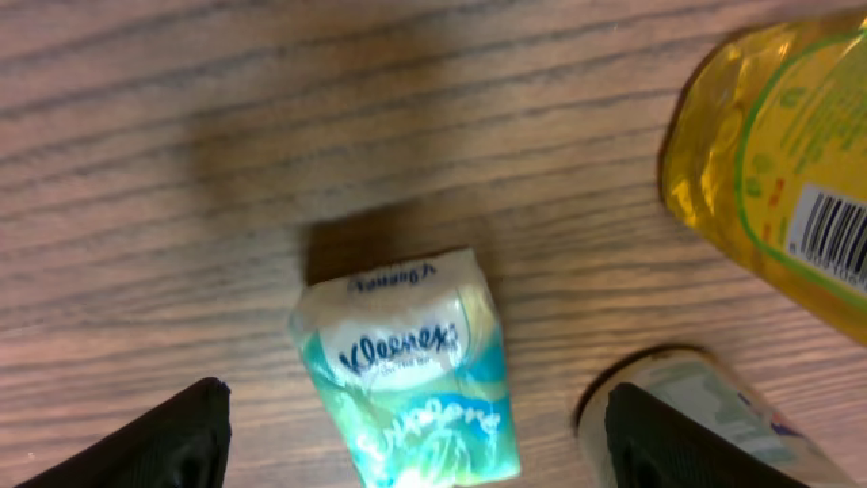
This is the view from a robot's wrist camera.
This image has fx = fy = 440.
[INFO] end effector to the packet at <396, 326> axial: 0.7 inches
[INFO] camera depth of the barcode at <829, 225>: 3.3 inches
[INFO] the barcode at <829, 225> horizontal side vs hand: Right
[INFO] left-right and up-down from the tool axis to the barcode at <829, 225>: Right 3.0 inches, up 1.5 inches
